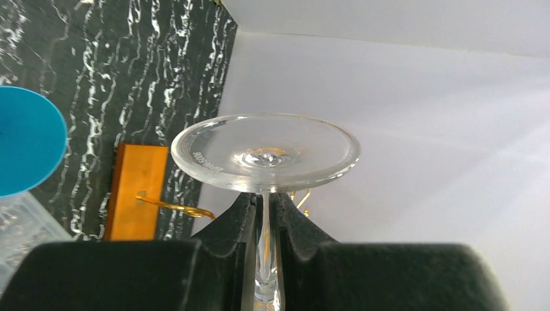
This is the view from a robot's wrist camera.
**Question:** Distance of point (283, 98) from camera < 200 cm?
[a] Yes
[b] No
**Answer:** a

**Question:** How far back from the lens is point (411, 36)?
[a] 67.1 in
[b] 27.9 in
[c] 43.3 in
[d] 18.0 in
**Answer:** b

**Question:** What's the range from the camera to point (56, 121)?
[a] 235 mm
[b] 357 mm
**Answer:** a

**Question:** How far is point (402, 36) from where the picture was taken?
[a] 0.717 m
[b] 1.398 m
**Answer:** a

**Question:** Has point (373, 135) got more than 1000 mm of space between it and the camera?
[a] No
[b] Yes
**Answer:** a

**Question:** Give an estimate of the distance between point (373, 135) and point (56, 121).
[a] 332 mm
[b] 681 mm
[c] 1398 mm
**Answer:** b

